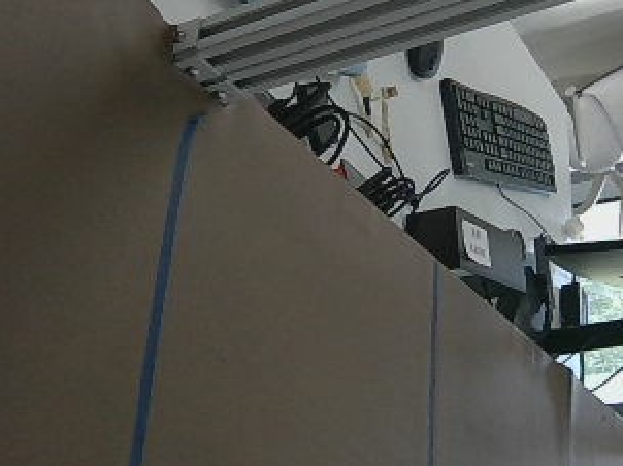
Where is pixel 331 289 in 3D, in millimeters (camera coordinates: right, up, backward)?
(17, -48, -815)

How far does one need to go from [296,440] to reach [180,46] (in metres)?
0.305

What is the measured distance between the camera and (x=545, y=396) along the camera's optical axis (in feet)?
4.015

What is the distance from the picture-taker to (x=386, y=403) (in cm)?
86.5

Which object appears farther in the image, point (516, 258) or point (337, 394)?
point (516, 258)

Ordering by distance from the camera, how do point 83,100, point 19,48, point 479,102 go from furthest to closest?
point 479,102 > point 83,100 > point 19,48

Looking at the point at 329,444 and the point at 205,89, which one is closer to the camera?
the point at 205,89

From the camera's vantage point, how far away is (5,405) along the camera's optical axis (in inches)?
20.24

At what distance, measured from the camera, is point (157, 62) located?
0.665 metres

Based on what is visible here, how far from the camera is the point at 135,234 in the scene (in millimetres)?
621

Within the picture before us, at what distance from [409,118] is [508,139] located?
33.2 centimetres

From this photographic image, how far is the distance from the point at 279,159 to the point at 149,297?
205 mm

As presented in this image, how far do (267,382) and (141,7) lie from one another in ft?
0.929

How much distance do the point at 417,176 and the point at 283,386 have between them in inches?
23.02

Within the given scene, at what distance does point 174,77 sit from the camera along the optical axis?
0.677 metres

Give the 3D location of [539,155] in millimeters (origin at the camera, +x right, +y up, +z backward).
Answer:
(399, 136, -1659)

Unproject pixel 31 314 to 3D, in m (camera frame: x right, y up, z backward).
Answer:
(-0.153, -0.045, -0.539)

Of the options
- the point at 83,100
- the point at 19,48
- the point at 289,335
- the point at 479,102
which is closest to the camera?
the point at 19,48

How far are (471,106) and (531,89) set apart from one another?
37.8cm

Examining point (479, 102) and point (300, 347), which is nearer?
point (300, 347)

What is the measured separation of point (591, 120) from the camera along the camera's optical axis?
2659 mm

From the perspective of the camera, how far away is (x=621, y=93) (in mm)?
2622

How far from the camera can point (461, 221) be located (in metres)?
1.178
